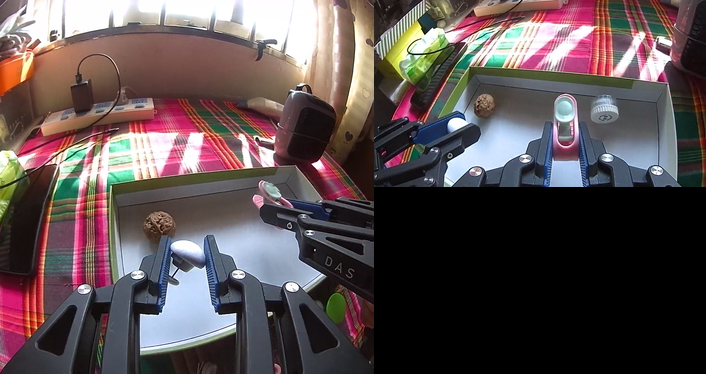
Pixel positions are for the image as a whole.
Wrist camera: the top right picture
<question>I'm curious how wide the white ribbed cap seen at <604, 109> is. In centimeters, please. Tell me briefly.</question>
<answer>2.6 centimeters or so.</answer>
<question>Report the depth value at the walnut seen at <484, 105>. In centimeters, please. Answer in a sentence.</question>
<answer>The walnut seen at <484, 105> sits about 16.5 centimeters away.</answer>
<question>Camera-to-white ribbed cap seen at <604, 109> range? In centimeters, please. Tell me briefly.</question>
<answer>About 14.0 centimeters from the camera.</answer>
<question>Checking: how far is the white ribbed cap seen at <604, 109> from the pink clip seen at <565, 120>? In centimeters, please. Tell me briefly.</question>
<answer>~4.5 centimeters</answer>
